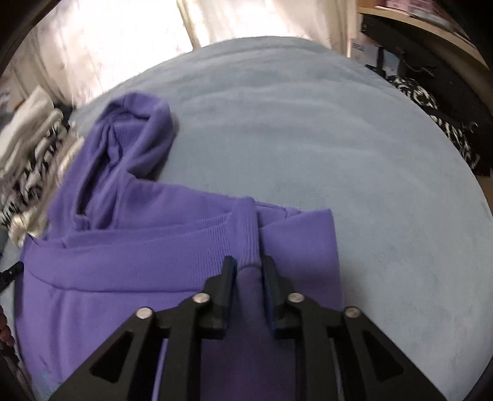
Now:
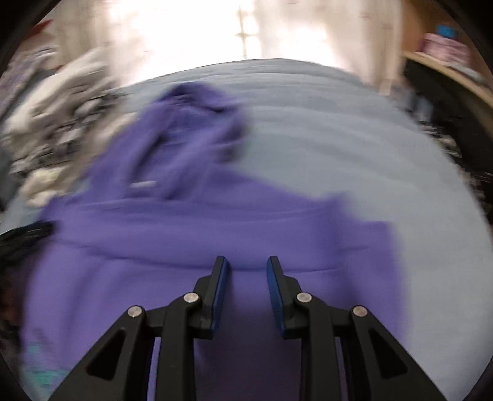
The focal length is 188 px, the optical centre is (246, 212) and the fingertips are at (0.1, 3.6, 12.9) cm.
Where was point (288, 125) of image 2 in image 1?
[218, 112]
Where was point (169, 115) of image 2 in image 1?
[107, 135]
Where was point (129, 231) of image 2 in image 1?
[80, 261]
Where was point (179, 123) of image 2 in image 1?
[113, 143]
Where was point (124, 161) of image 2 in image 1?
[74, 194]
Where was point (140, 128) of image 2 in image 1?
[85, 155]
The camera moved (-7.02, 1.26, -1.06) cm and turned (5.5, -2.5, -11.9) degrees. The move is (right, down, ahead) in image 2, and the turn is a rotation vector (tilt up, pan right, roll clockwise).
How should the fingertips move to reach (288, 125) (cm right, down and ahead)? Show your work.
Match in image 1: (218, 112)
Lens distortion: too large to triangulate
Depth: about 28.5 cm
Right of the camera: about 7.0 cm
Down from the camera: about -14.5 cm
From the fingertips = (right, down, depth) - fingertips = (7.0, -14.5, 28.5) - (0.1, 3.6, 12.9) = (6.9, -18.1, 15.6) cm
Would closing now pinch that exact spot? no
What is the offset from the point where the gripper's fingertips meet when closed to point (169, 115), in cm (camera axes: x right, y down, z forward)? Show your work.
Match in image 1: (107, 135)
Lens distortion: too large to triangulate
Depth: about 25.8 cm
Right of the camera: about -12.6 cm
Down from the camera: about -15.6 cm
From the fingertips = (right, down, depth) - fingertips = (-12.6, -15.6, 25.8) - (0.1, 3.6, 12.9) = (-12.7, -19.2, 12.9) cm
Would closing now pinch that exact spot? no
